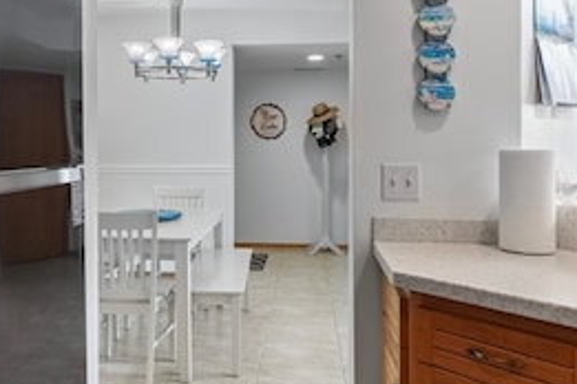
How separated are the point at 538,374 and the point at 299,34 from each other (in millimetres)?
4600

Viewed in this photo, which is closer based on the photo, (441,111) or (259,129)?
(441,111)

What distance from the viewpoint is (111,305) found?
2.79 metres

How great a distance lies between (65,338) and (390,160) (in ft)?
3.83

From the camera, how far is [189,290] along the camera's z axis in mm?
2923

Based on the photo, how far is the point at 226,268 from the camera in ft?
11.5

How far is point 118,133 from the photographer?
5516 millimetres

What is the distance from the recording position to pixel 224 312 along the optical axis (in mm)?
4204

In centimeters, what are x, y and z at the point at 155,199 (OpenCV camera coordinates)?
(-112, 6, 453)

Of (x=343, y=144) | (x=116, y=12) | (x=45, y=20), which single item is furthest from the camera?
(x=343, y=144)

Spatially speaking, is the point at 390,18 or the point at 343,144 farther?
the point at 343,144

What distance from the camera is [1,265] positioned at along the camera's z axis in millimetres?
1285

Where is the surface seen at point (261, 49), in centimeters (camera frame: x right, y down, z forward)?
(-30, -145, 560)

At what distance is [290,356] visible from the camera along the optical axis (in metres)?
3.40

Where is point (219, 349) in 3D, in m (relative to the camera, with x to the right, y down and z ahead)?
(-0.44, 0.96, 3.45)

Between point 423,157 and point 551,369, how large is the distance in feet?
2.72

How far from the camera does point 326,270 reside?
19.0 ft

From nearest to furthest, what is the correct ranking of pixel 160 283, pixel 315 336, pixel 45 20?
pixel 45 20 < pixel 160 283 < pixel 315 336

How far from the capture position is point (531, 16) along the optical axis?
1863mm

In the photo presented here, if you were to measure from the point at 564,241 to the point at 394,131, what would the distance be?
23.3 inches

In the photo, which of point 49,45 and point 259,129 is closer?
point 49,45

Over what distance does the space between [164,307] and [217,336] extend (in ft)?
1.95

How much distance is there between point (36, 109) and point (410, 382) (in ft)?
3.95
